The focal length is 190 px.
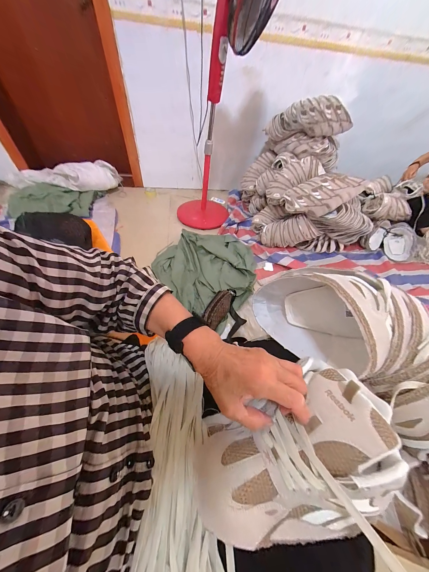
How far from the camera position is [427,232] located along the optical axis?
137.5 cm

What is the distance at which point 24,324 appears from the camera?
0.163 m

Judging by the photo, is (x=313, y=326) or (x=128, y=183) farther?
(x=128, y=183)

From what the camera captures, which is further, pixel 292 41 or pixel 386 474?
pixel 292 41

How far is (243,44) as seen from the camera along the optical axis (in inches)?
33.24

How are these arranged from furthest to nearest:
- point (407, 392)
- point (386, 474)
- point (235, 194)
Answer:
point (235, 194), point (407, 392), point (386, 474)

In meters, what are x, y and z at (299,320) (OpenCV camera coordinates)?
(0.165, 0.066, 0.376)

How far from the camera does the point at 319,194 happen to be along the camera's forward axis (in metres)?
1.086

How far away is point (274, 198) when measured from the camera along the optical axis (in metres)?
1.255

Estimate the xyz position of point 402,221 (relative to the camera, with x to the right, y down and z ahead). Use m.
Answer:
(1.375, -0.473, 1.418)

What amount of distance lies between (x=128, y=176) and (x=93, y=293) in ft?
8.252

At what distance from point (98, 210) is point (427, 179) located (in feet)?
8.223

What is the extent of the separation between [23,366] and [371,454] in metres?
0.321

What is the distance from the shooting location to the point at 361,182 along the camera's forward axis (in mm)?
1116

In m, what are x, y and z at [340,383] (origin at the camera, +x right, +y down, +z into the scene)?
(0.147, 0.114, 0.226)

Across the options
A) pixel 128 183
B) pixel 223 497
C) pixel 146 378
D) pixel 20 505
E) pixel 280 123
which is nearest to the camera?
pixel 20 505

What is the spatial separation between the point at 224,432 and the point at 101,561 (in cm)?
15.3

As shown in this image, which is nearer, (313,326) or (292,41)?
(313,326)

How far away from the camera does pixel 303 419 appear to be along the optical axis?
0.195 metres

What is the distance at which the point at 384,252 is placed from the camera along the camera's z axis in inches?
54.05

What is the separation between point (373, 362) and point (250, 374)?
15.6 centimetres

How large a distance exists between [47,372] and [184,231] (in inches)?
49.82

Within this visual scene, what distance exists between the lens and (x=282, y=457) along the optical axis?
0.676ft
